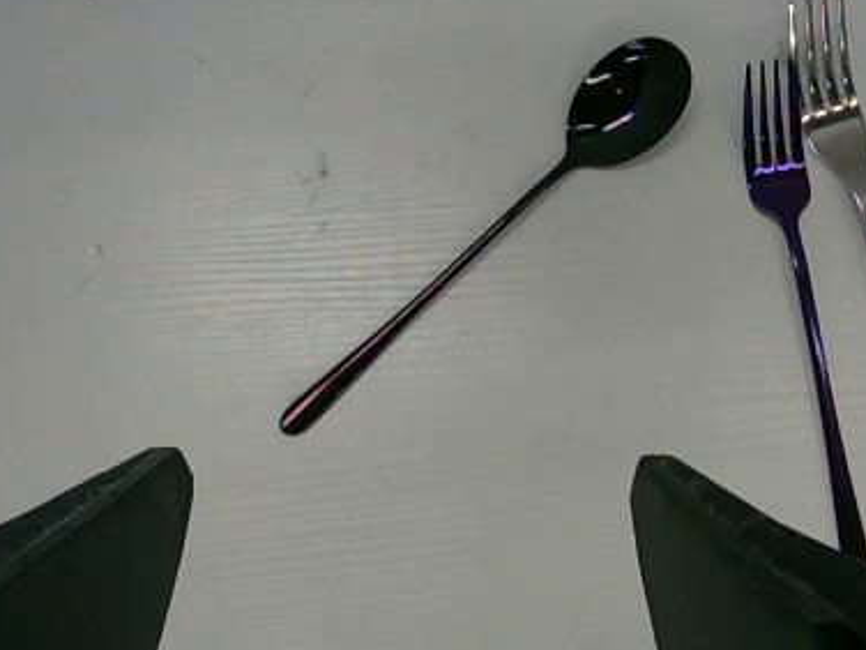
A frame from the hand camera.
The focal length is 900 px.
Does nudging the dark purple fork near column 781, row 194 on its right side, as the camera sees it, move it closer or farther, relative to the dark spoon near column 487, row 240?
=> closer
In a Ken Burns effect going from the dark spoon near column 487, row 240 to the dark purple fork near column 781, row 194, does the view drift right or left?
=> right
